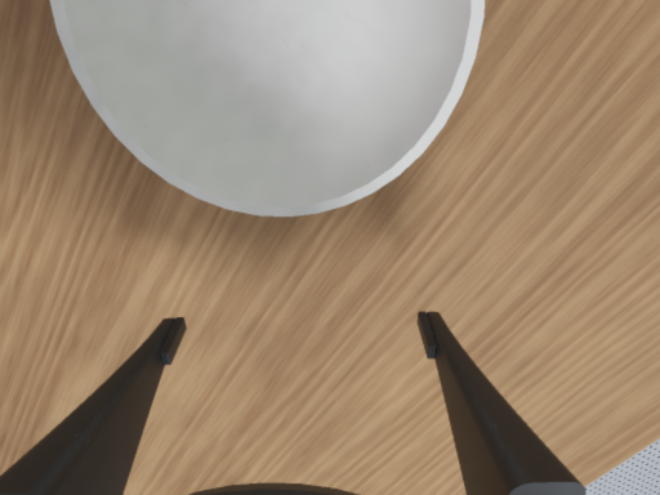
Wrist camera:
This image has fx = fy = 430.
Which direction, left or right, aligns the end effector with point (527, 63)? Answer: For point (527, 63), it's right.
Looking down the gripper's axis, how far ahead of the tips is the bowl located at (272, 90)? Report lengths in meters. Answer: 0.030 meters from the fingertips.
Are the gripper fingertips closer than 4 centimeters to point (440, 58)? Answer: no
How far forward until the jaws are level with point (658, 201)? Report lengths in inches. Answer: 1.4 inches from the fingertips.
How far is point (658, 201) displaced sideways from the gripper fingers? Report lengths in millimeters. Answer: About 127 millimeters right.
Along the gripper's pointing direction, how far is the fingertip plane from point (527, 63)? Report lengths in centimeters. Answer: Looks like 3.4 centimeters.
